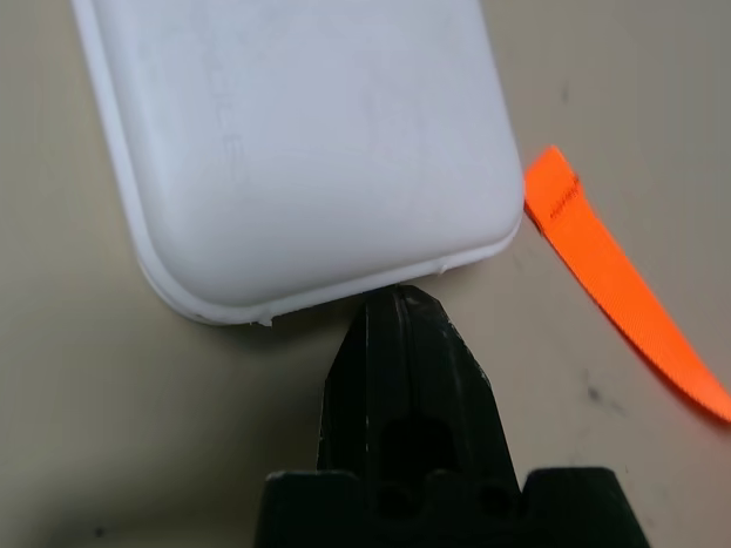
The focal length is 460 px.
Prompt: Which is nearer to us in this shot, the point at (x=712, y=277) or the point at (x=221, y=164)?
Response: The point at (x=221, y=164)

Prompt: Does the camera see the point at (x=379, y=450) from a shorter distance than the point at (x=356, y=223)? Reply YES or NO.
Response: YES

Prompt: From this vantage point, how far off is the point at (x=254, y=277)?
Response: 87 mm

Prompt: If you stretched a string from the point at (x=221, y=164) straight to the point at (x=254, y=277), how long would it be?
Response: 22 mm

